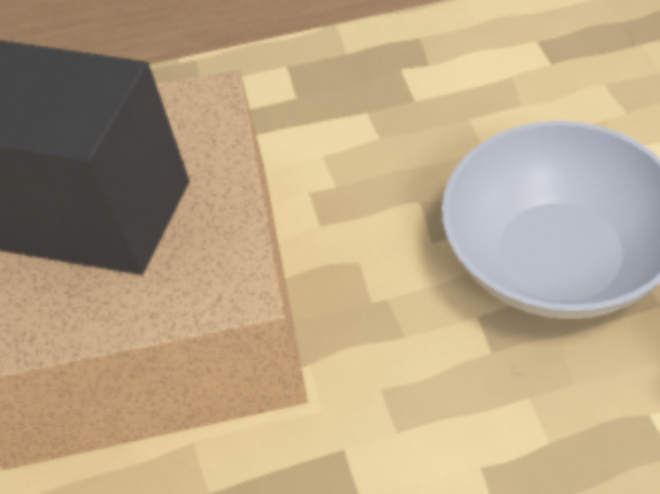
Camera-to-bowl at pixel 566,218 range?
465 mm.

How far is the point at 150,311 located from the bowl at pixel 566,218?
207 mm.

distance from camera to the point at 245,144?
429 mm.

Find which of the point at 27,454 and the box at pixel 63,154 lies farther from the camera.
The point at 27,454.

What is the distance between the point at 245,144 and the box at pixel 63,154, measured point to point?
103 mm.

